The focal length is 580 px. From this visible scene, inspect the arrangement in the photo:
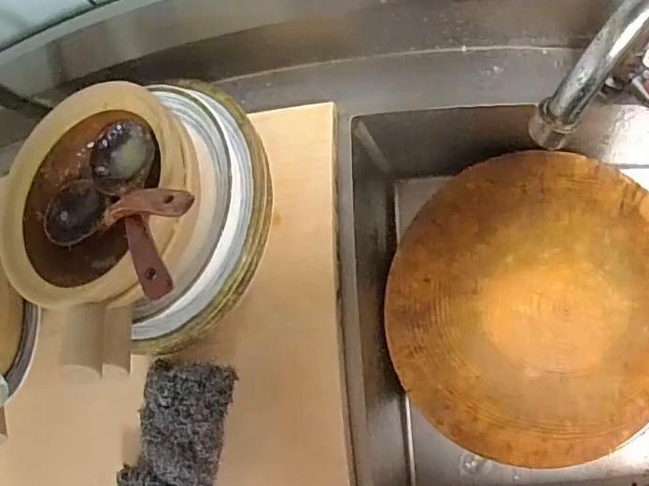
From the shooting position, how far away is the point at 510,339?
59.8 cm

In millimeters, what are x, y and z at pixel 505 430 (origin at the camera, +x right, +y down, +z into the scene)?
(195, 207, 586)

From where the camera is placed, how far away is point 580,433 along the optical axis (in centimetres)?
56.3

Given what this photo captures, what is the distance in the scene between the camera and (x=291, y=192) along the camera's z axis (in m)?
0.511

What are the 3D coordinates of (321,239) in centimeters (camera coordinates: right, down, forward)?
(-0.3, -0.3, 49.8)

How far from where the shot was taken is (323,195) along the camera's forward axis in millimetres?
507

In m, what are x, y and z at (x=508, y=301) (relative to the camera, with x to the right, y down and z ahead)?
(0.203, 0.063, 0.608)

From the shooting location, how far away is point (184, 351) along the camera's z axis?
0.506 meters

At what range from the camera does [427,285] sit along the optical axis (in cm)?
63.5

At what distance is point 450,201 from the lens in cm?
63.9

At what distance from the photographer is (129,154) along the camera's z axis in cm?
45.8

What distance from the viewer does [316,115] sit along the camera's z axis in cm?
52.0
